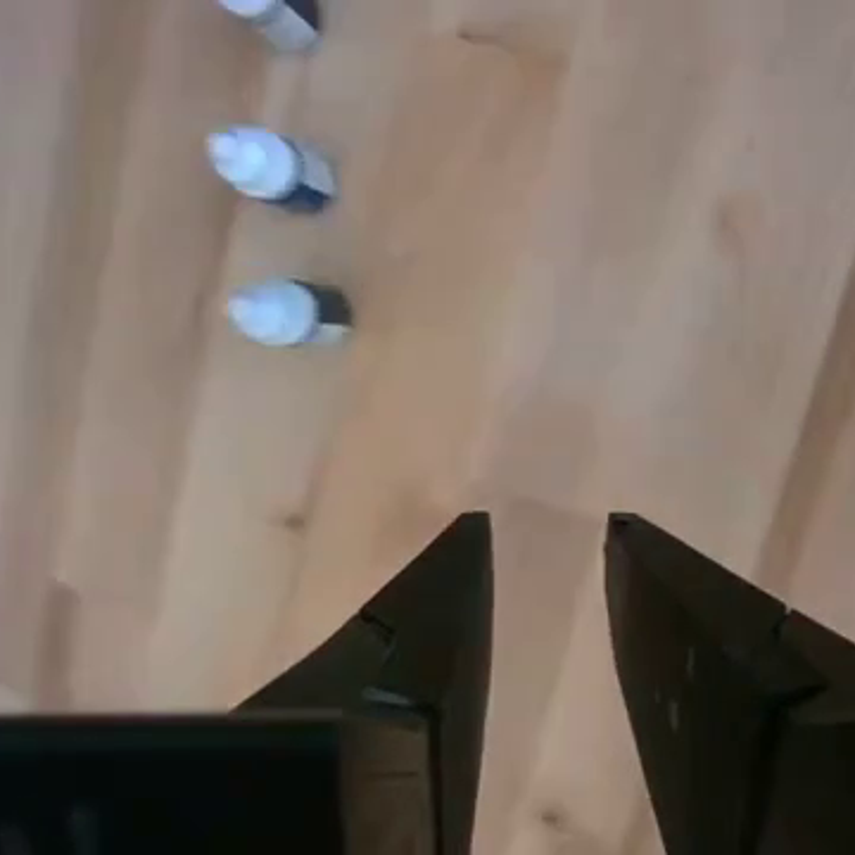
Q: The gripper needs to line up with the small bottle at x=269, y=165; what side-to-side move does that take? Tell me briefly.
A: Best guess: 69 mm to the left.
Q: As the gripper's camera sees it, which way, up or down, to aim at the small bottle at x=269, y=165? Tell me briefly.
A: Move the hand up.
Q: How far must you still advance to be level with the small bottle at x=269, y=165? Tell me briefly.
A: 115 mm.
